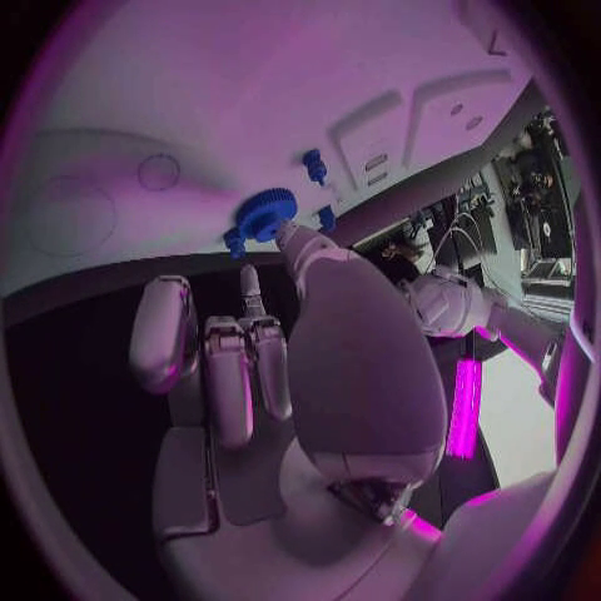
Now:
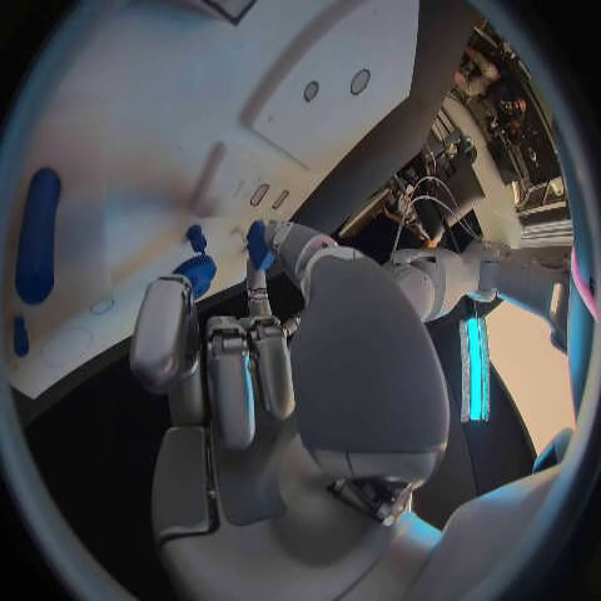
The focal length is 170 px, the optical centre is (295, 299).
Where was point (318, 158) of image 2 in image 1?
[415, 160]
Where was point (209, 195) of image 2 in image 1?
[360, 129]
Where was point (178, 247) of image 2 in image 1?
[291, 161]
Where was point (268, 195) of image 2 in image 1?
[375, 168]
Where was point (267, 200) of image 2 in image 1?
[370, 172]
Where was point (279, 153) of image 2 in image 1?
[406, 137]
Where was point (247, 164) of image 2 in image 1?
[392, 128]
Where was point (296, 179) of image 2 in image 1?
[393, 168]
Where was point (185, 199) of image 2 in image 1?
[344, 114]
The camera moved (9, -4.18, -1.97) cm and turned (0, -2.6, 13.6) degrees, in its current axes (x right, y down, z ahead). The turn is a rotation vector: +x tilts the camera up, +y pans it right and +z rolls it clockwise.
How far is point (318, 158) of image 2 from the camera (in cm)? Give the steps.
Same point in image 1: (415, 160)
Lens distortion: too large to triangulate
Estimated depth ≈ 16.1 cm
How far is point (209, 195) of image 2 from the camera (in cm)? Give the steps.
Same point in image 1: (360, 129)
Lens distortion: too large to triangulate
Estimated depth ≈ 10.8 cm
